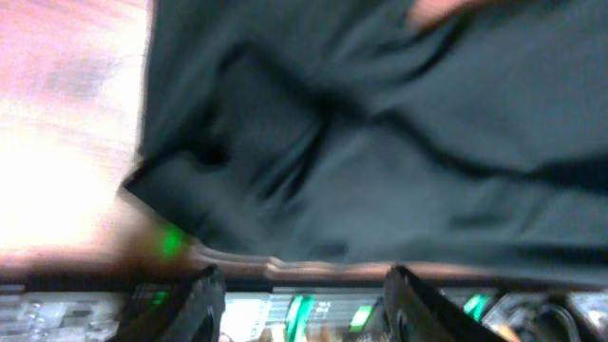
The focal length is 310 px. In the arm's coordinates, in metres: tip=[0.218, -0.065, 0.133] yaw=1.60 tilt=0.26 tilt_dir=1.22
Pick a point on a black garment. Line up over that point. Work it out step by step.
Black garment: at (359, 141)
Spot straight below the gripper: (256, 115)
Error right in the image ≈ 0.076 m
Error up in the image ≈ -0.025 m
Image right, in the arm's axes = (cos(yaw), sin(yaw)) = (cos(1.60), sin(1.60)) = (-0.029, 1.000)
Image up, in the arm's axes = (-sin(yaw), cos(yaw)) = (-1.000, -0.029)
Move = error right · image right + error up · image up = 0.076 · (-0.029, 1.000) + (-0.025) · (-1.000, -0.029) = (0.023, 0.077) m
Target = tip + move = (0.218, -0.065) + (0.023, 0.077) = (0.241, 0.012) m
Length of the move = √(0.023² + 0.077²) = 0.080 m
Lined up to begin with (within 0.02 m)? 0.080 ≥ 0.02, so no
